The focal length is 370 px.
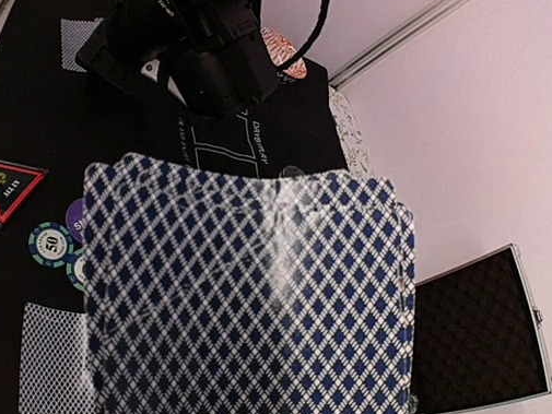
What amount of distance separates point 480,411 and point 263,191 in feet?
2.163

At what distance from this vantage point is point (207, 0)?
0.204 meters

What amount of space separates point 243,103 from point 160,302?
218 millimetres

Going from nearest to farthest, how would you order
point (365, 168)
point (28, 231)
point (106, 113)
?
1. point (28, 231)
2. point (106, 113)
3. point (365, 168)

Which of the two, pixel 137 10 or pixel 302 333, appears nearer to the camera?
pixel 302 333

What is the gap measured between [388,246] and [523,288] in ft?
1.467

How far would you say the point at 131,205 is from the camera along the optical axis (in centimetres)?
6.2

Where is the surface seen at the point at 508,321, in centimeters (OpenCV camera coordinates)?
(30.6, 14.6, 40.5)

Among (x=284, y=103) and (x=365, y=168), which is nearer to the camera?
(x=284, y=103)

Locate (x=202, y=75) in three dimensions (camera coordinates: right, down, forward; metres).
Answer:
(-0.050, -0.091, 0.242)

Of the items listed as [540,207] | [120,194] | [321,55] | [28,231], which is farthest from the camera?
[321,55]

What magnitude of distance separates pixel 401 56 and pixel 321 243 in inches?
32.27

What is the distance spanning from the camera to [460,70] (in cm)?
65.4

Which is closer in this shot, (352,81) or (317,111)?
(317,111)

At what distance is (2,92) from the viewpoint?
279 millimetres

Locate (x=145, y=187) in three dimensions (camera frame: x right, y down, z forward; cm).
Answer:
(-2.4, -0.4, 6.5)

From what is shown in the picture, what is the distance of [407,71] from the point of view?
0.748m

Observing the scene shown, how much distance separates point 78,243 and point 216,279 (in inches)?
10.51

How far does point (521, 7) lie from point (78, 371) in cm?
89.1

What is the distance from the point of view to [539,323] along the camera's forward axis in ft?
1.224

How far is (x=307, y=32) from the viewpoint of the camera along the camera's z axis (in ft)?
2.437

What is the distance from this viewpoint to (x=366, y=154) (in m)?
0.787

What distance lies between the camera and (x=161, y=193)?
6.6cm
